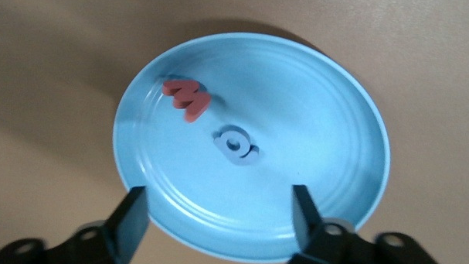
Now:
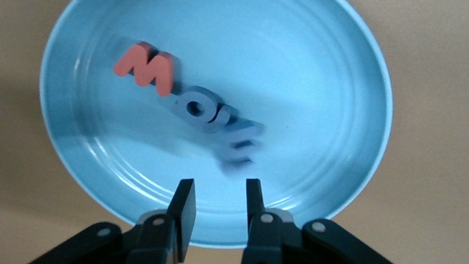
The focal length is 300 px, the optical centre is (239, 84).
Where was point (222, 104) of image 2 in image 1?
[254, 146]
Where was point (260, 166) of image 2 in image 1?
[268, 199]
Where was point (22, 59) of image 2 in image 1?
[103, 70]
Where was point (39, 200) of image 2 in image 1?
[72, 180]
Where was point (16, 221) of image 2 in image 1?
[46, 192]
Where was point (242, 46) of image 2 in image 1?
[283, 107]
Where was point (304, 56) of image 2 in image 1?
[328, 127]
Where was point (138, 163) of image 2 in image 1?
[170, 173]
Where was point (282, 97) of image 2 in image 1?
[302, 152]
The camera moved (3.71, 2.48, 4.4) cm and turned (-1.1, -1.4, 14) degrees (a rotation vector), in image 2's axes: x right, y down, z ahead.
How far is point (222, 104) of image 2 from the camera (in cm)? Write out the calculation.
Match in image 1: (254, 146)
Lens distortion: small
Without the rotation = (254, 146) rotated by (1.1, 1.4, -14) degrees = (275, 134)
Disparity in x = 275 - 222 = 53 px
Pixels from centre = 275 - 239 = 36 px
Depth = (focal length * move right - pixels from centre * move ahead) / disparity = (300 * 3.71 - 36 * 4.4) / 53 = (1113 - 158.4) / 53 = 954.6 / 53 = 18.0 cm
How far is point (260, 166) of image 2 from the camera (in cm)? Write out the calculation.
Match in image 1: (268, 199)
Lens distortion: small
Without the rotation = (268, 199) rotated by (1.1, 1.4, -14) degrees = (301, 182)
Disparity in x = 301 - 260 = 41 px
Pixels from centre = 301 - 239 = 62 px
Depth = (focal length * move right - pixels from centre * move ahead) / disparity = (300 * 3.71 - 62 * 4.4) / 41 = (1113 - 272.8) / 41 = 840.2 / 41 = 20.5 cm
